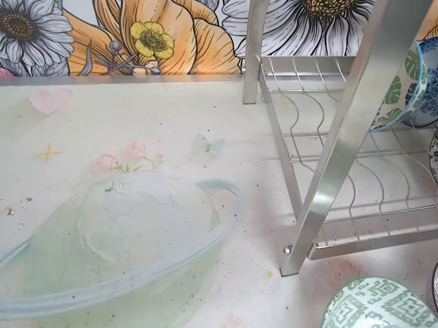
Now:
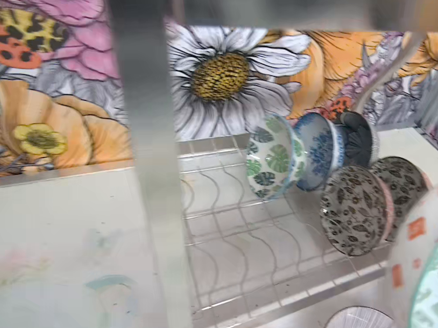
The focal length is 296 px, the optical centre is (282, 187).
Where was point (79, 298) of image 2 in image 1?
[192, 195]
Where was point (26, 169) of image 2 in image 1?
[136, 71]
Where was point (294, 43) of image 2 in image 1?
out of view
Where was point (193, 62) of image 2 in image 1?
out of view
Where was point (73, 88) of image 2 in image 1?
out of view
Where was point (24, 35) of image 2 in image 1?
out of view
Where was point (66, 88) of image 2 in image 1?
out of view
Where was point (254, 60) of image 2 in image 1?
out of view
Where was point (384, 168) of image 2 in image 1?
out of view
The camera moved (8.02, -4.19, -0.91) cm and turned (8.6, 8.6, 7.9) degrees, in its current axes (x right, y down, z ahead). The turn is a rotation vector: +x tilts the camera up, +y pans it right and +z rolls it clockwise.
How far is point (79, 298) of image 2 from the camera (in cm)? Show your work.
In image 1: (192, 195)
Lens distortion: small, but non-square pixels can throw off triangulation
Depth: about 34.9 cm
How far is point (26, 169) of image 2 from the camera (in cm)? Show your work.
In image 1: (136, 71)
Lens distortion: small, but non-square pixels can throw off triangulation
Depth: about 47.5 cm
